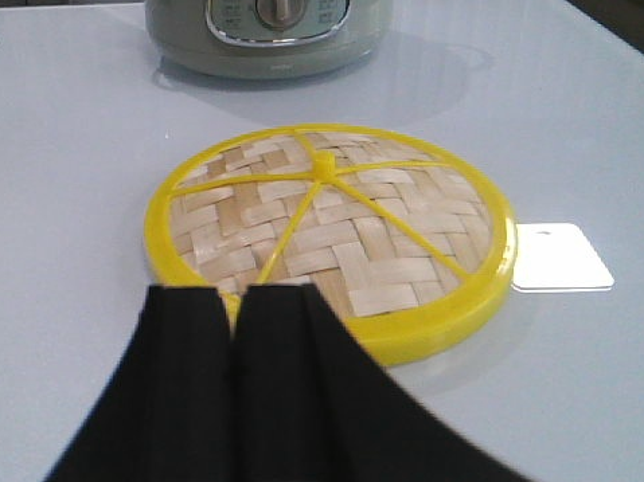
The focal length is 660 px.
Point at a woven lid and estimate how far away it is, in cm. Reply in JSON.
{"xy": [374, 215], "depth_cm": 36.6}
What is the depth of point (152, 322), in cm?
10.0
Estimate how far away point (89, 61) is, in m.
0.692
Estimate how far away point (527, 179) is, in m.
0.457
